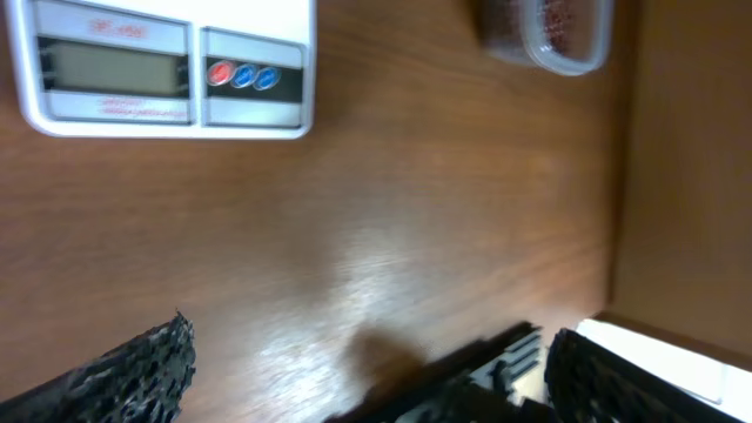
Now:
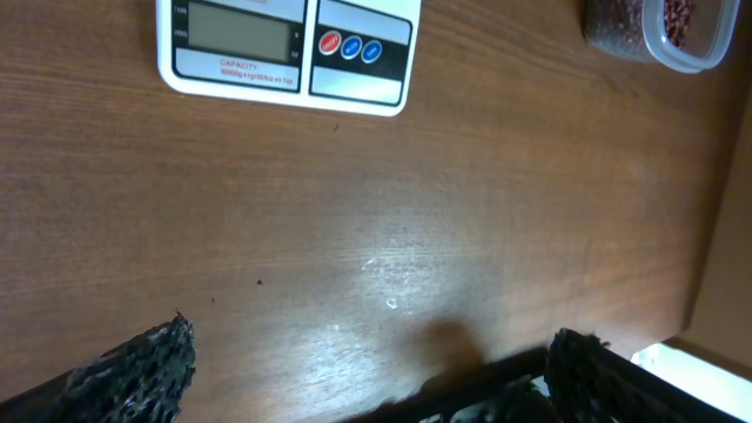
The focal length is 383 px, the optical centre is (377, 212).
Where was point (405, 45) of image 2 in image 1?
[299, 69]
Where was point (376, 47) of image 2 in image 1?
[270, 74]
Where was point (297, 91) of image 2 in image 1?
[191, 123]
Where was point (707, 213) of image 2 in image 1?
[615, 195]
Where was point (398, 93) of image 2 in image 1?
[300, 115]
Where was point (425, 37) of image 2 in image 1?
[324, 59]
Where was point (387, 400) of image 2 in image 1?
[328, 417]
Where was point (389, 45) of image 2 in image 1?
[283, 70]
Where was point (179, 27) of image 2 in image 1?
[46, 69]
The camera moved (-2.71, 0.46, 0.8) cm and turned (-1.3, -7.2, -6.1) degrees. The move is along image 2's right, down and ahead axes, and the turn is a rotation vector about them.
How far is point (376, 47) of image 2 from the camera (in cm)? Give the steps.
Match in image 1: (270, 74)
Lens distortion: small
Corrected for the turn = (270, 74) rotated by (1.3, 7.2, 6.1) degrees = (335, 60)
Parallax in x = 335 - 376 = -41 px
Pixels from centre = 335 - 377 = -42 px
Depth = (focal length · move right - pixels from centre · move ahead) / parallax = (383 · (-2.71) - (-42) · 0.8) / (-41) = (-1037.93 - (-33.6)) / (-41) = -1004.33 / (-41) = 24.5 cm
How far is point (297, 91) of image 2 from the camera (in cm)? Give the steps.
Match in image 1: (191, 123)
Lens distortion: small
Corrected for the turn = (191, 123) rotated by (1.3, 7.2, 6.1) degrees = (257, 102)
Parallax in x = 257 - 297 = -40 px
Pixels from centre = 257 - 377 = -120 px
Depth = (focal length · move right - pixels from centre · move ahead) / parallax = (383 · (-2.71) - (-120) · 0.8) / (-40) = (-1037.93 - (-96)) / (-40) = -941.93 / (-40) = 23.5 cm
